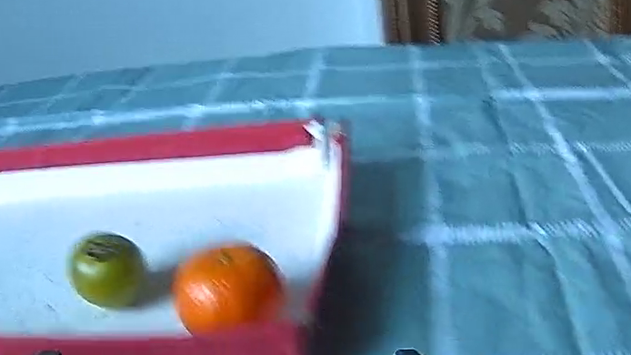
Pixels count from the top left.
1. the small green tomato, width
3.6 centimetres.
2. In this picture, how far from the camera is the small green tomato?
29.7 centimetres.
